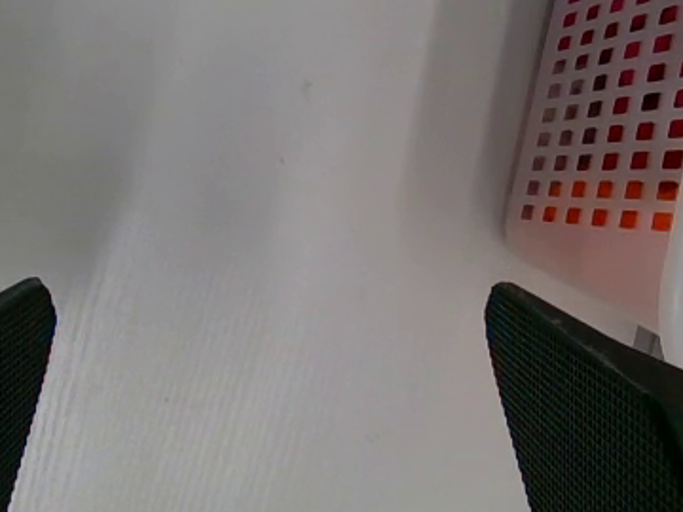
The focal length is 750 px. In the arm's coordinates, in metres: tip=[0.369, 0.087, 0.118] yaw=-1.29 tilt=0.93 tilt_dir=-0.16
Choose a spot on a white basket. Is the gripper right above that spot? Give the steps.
White basket: at (636, 74)
Where the gripper would land: (109, 246)
Error right in the image ≈ 0.170 m
Error up in the image ≈ 0.059 m
Image right, in the arm's axes = (cos(yaw), sin(yaw)) = (cos(-1.29), sin(-1.29)) = (0.277, -0.961)
Image up, in the arm's axes = (-sin(yaw), cos(yaw)) = (0.961, 0.277)
Move = error right × image right + error up × image up = 0.170 × (0.277, -0.961) + 0.059 × (0.961, 0.277) = (0.104, -0.147) m
New position = tip + move = (0.369, 0.087) + (0.104, -0.147) = (0.473, -0.060) m
Length of the move = √(0.104² + (-0.147)²) = 0.180 m
Lined up (within 0.02 m)? 0.180 ≥ 0.02, so no
